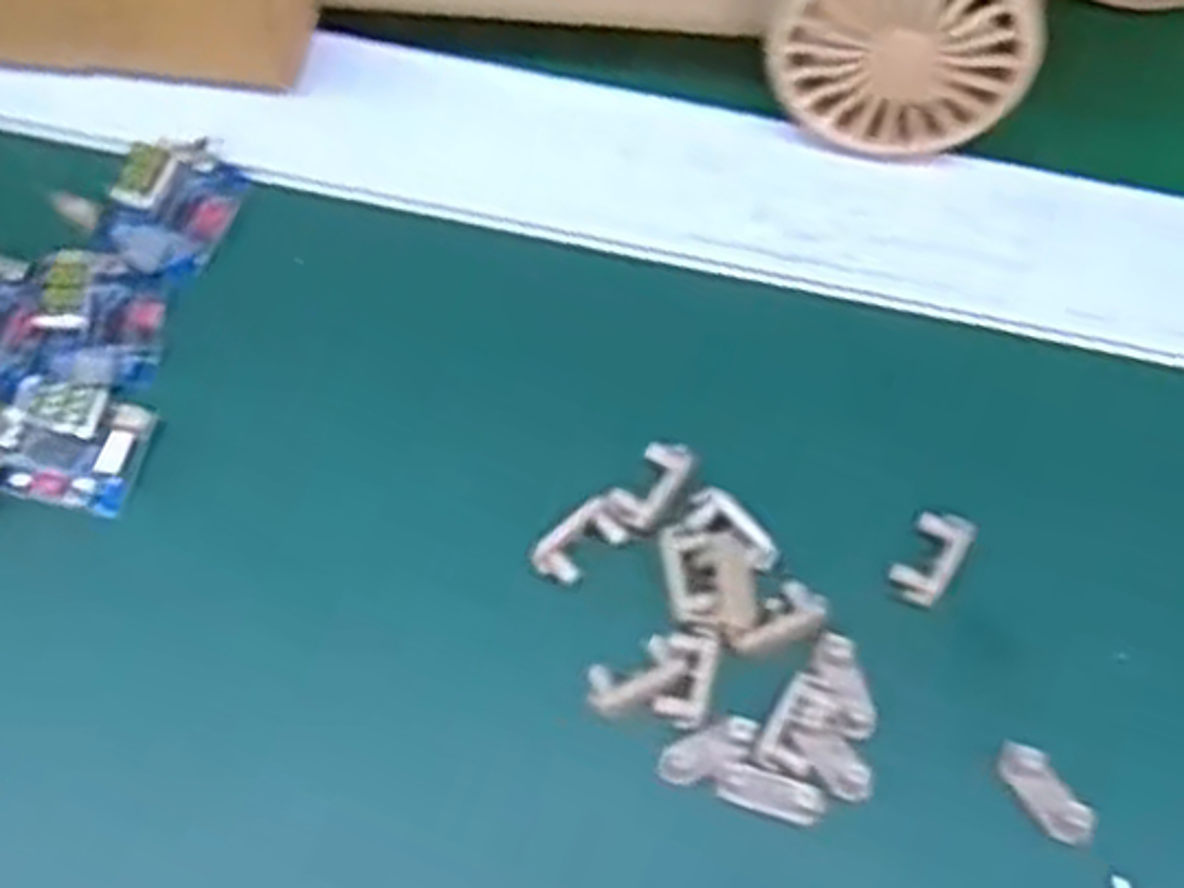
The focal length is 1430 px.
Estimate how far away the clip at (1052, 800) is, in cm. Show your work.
Endpoints: (1003, 744), (1088, 845)
Real span ~ 2.4 cm
Apparent span = sqrt((1088 - 1003)**2 + (845 - 744)**2) = 132 px
Distance from the camera = focal length * real span / apparent span = 1430 * 2.4 / 132 = 26.0 cm
